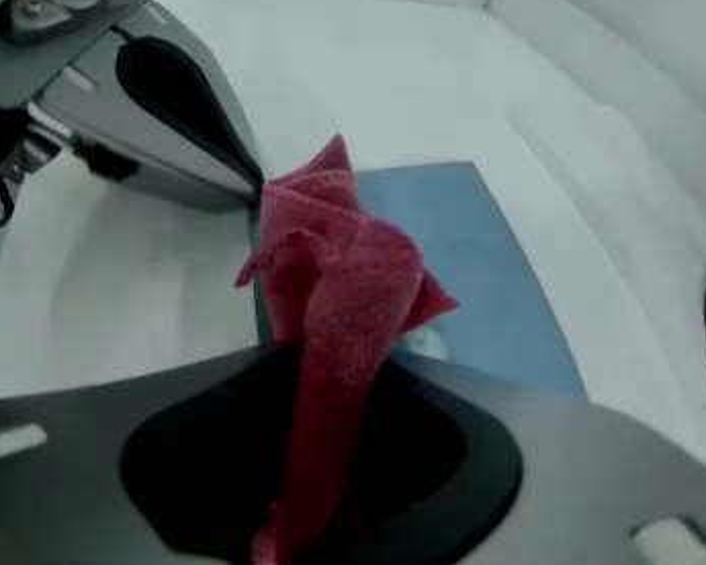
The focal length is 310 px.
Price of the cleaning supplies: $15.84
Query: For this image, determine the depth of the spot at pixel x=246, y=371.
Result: 8.9 centimetres.
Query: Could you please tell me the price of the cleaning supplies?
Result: The cleaning supplies cost $15.84.
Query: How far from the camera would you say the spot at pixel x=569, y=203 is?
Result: 20.4 centimetres.
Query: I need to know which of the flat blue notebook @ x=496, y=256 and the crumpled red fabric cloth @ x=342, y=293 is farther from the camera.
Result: The flat blue notebook.
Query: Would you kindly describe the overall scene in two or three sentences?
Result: A bunched-up reddish cloth is at the gripper, between its grey and black parts. Behind it, a flat blue rectangular item lies on a white surface. The view is slightly blurry, with pale, plain surroundings.
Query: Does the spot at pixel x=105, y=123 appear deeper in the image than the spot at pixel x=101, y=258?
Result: No.
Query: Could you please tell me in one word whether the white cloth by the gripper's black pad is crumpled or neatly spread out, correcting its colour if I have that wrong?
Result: Red
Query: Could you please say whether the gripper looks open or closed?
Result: Partly open, around the cloth.
